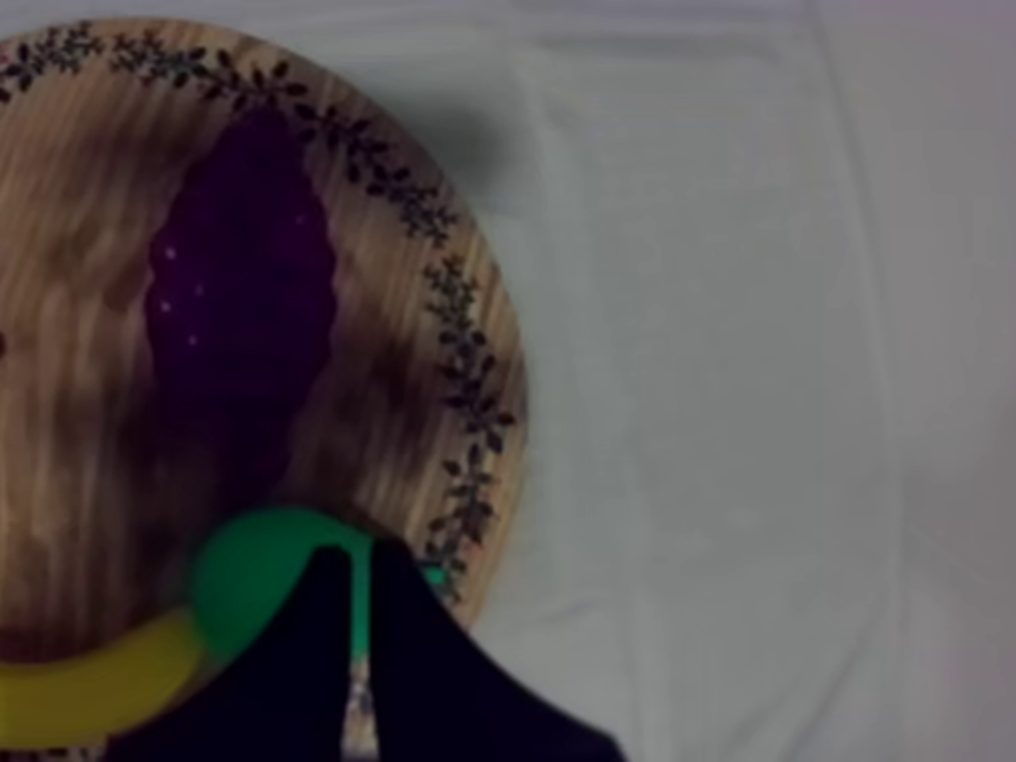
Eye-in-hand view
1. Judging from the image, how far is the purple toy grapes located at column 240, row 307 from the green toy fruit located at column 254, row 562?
I get 8.0 cm.
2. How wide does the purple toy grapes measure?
Something like 6.1 cm.
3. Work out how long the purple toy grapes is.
Roughly 13.4 cm at its longest.
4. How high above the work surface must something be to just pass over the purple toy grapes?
It reaches 4.4 cm.
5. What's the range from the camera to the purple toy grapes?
About 24.2 cm.
